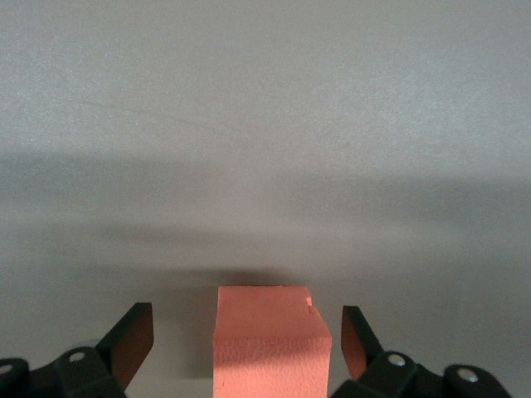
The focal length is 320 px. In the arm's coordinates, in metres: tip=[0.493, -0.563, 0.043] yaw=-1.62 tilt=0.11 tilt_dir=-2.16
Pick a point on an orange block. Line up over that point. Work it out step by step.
Orange block: at (270, 340)
Going straight down, the gripper lands at: (247, 324)
Offset right in the picture ~ 0.010 m
Offset up in the picture ~ -0.002 m
Picture right, in the arm's axes = (cos(yaw), sin(yaw)) = (cos(-1.62), sin(-1.62)) = (-0.049, -0.999)
Picture up, in the arm's axes = (-sin(yaw), cos(yaw)) = (0.999, -0.049)
Move = offset right * picture right + offset up * picture up = 0.010 * (-0.049, -0.999) + (-0.002) * (0.999, -0.049) = (-0.002, -0.010) m
New position = tip + move = (0.493, -0.563) + (-0.002, -0.010) = (0.491, -0.573) m
Distance to move = sqrt((-0.002)**2 + (-0.010)**2) = 0.010 m
Lined up already (within 0.02 m)? 0.010 < 0.02, so yes
